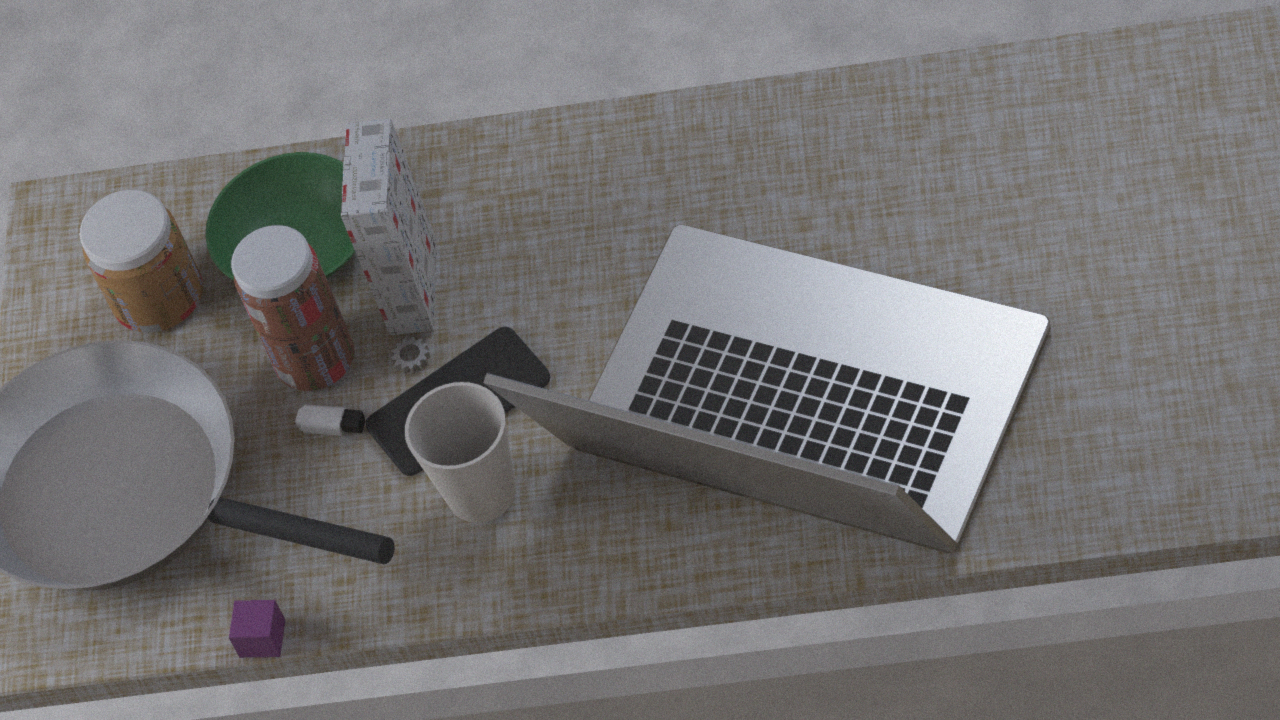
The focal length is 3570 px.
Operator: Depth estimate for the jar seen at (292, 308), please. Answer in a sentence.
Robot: The jar seen at (292, 308) appears at a camera distance of 9.5 ft.
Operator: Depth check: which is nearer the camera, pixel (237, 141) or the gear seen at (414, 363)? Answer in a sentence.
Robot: Of the two, pixel (237, 141) and the gear seen at (414, 363), the one nearest the camera is the gear seen at (414, 363).
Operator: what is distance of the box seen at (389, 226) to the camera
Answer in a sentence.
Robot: From the lens, the box seen at (389, 226) is about 9.5 ft away.
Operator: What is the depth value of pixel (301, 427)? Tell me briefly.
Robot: The photo places pixel (301, 427) at a depth of 9.7 ft.
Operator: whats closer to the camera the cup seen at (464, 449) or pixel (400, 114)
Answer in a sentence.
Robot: In the comparison between the cup seen at (464, 449) and pixel (400, 114), the closer to the camera is the cup seen at (464, 449).
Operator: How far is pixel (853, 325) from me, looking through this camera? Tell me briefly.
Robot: In camera coordinates, pixel (853, 325) has a depth of 9.6 ft.
